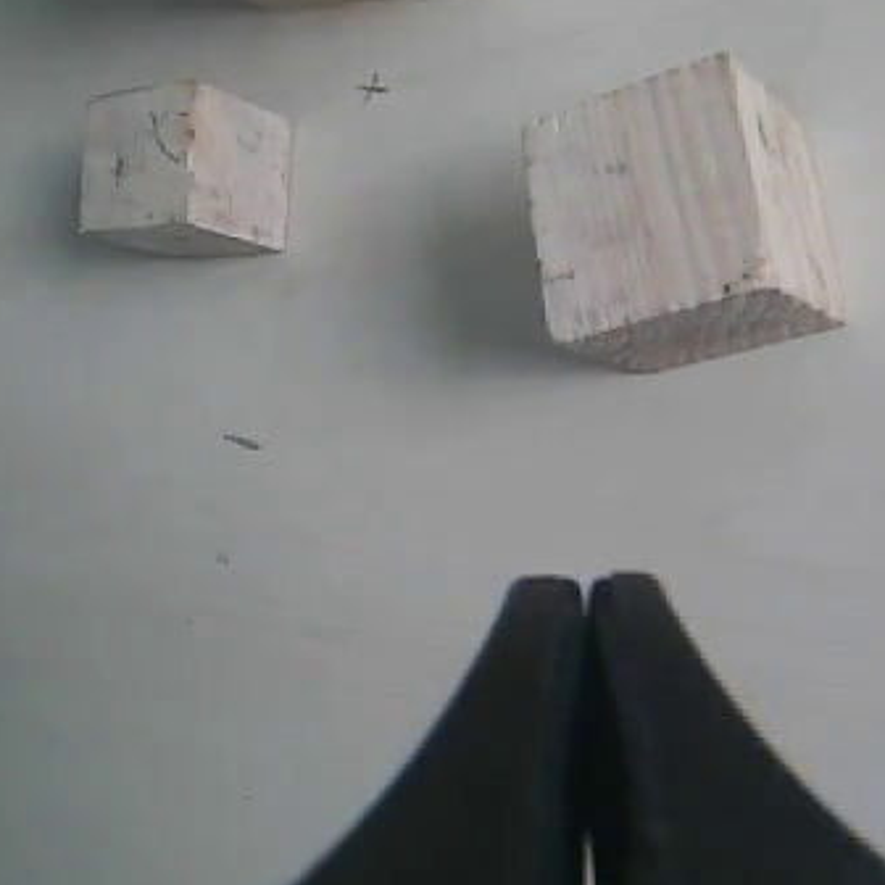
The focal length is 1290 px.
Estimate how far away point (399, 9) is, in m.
0.368
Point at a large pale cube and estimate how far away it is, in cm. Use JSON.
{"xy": [683, 238], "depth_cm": 26.0}
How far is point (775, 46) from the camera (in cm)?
31.1
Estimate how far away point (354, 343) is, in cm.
35.6
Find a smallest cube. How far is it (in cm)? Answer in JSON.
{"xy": [185, 164], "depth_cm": 34.3}
